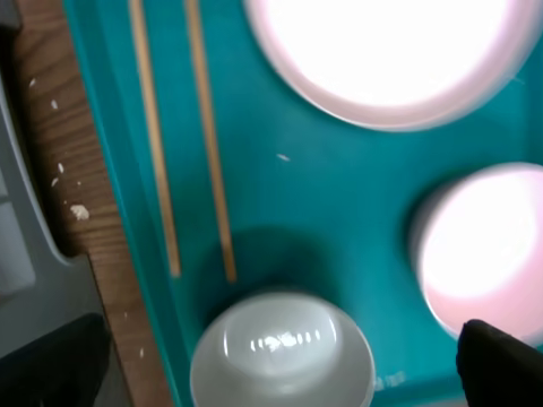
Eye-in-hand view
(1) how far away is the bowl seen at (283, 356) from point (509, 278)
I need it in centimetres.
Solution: 17.8
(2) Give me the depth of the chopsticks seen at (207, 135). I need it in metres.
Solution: 0.250
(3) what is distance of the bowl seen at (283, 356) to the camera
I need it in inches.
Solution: 11.1
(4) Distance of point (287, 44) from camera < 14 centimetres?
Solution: no
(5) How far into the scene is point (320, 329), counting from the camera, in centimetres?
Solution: 27.4
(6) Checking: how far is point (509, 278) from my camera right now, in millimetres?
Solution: 260
